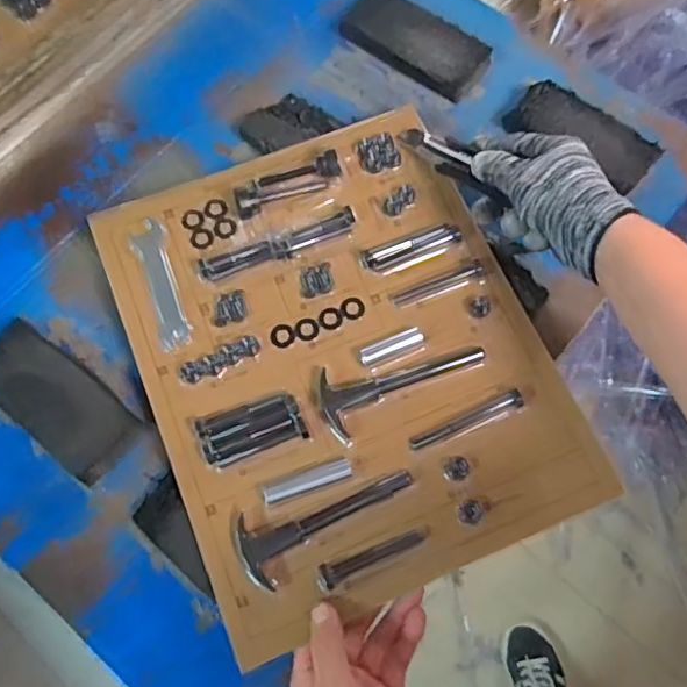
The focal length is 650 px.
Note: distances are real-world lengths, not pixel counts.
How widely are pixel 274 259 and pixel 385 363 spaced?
13.4 cm

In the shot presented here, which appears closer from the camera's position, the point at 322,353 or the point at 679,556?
the point at 322,353

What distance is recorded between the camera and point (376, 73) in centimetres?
67.5

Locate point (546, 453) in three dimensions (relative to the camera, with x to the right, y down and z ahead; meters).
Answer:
(0.159, 0.087, 0.502)

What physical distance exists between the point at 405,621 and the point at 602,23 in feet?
5.78

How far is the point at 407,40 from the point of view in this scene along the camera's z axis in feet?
2.12

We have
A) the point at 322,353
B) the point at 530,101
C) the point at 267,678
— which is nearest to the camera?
the point at 267,678

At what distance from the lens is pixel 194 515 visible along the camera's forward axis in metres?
0.49

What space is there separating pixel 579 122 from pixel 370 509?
0.41 m

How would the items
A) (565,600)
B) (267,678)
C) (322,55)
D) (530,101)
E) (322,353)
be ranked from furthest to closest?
(565,600) > (322,55) > (530,101) > (322,353) > (267,678)

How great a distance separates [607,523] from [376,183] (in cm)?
117.1

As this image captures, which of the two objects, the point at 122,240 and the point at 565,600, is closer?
the point at 122,240

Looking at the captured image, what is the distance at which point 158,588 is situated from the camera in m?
0.51

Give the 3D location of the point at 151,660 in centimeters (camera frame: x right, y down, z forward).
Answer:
(-14.6, 24.2, 49.5)

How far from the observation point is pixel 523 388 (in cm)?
51.6

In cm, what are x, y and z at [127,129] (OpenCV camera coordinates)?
(-21.7, -21.5, 67.3)

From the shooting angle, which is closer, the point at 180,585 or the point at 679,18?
the point at 180,585

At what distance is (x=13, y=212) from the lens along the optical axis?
0.64 metres

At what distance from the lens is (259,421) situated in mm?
513

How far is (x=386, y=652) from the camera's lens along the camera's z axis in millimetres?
461

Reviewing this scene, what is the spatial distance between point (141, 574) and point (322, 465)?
6.58 inches

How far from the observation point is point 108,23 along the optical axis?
2.194ft

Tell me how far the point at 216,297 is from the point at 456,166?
23.1 centimetres
